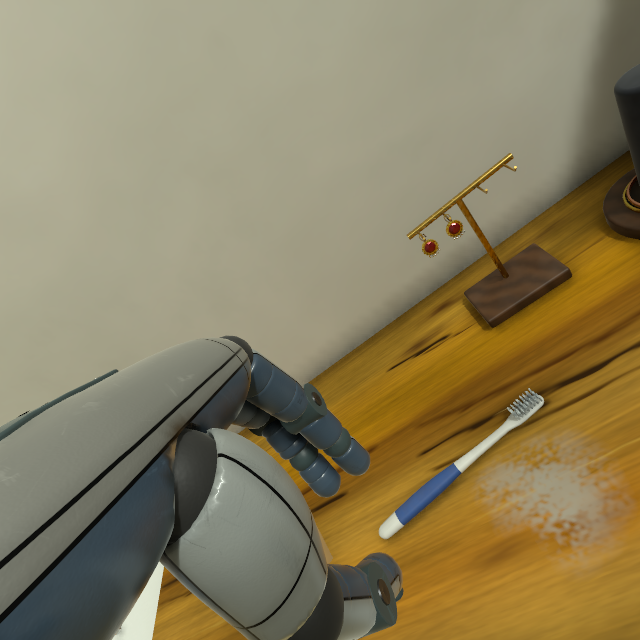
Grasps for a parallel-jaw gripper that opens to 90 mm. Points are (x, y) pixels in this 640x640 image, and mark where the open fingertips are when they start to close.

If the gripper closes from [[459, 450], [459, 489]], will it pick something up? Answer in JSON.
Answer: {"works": false, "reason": "slips"}

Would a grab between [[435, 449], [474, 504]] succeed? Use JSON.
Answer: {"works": true}

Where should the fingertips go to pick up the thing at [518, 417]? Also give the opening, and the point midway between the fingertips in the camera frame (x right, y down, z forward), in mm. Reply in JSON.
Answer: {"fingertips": [[448, 454], [471, 484]], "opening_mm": 34, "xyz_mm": [124, 132, 338]}

